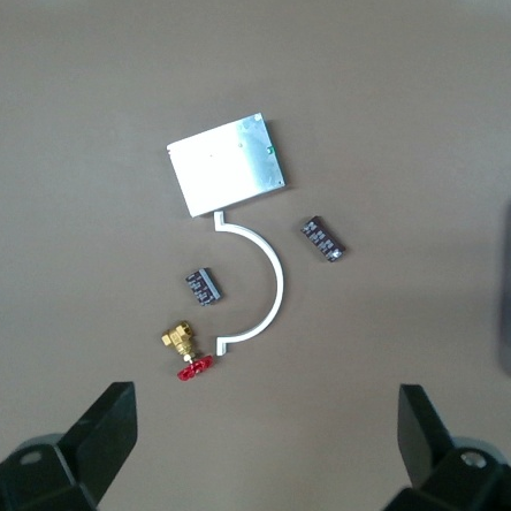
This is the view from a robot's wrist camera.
The planar move that aligns the end effector with the white curved clip is 90 millimeters left and 42 millimeters up.
In camera coordinates, the white curved clip has a depth of 596 millimeters.
